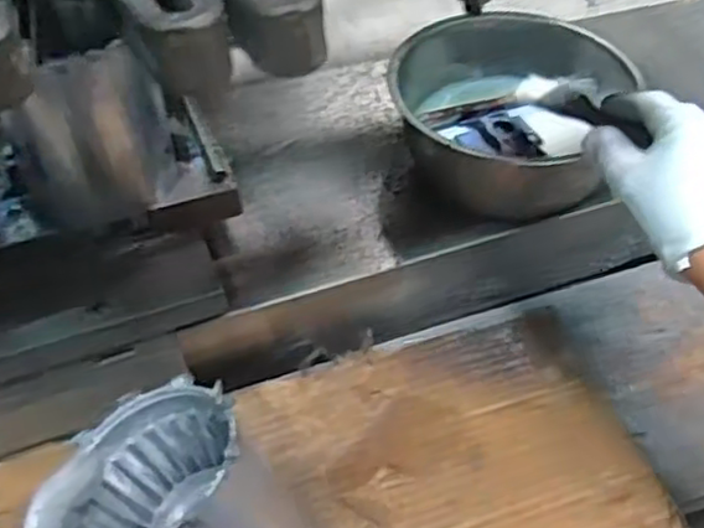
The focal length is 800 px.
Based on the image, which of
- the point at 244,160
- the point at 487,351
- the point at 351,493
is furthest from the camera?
the point at 244,160

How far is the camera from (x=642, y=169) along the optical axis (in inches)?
17.21

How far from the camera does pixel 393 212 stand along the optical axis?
613 mm

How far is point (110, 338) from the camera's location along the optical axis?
51.2cm

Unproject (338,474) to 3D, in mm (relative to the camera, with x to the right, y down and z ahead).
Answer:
(-7, 136, 519)

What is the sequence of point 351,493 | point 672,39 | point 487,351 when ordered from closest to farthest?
point 351,493, point 487,351, point 672,39

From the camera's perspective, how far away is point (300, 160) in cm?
65.1

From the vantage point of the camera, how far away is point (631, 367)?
0.574 metres

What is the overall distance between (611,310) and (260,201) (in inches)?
11.01

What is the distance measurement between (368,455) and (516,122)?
11.45 inches

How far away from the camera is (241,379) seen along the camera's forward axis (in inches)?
23.01

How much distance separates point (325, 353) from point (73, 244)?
0.596 ft

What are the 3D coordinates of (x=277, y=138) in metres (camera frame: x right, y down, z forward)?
(-0.058, -0.101, 0.684)

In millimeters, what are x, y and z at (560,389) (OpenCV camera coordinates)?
(145, 87, 539)

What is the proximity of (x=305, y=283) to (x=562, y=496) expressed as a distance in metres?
0.228

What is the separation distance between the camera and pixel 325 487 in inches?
20.30

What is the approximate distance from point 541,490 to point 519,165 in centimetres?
22.4

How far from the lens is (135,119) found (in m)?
0.500

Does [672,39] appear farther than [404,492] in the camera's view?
Yes

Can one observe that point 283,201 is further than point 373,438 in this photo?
Yes

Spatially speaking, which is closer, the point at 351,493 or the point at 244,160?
the point at 351,493

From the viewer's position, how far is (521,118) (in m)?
0.636
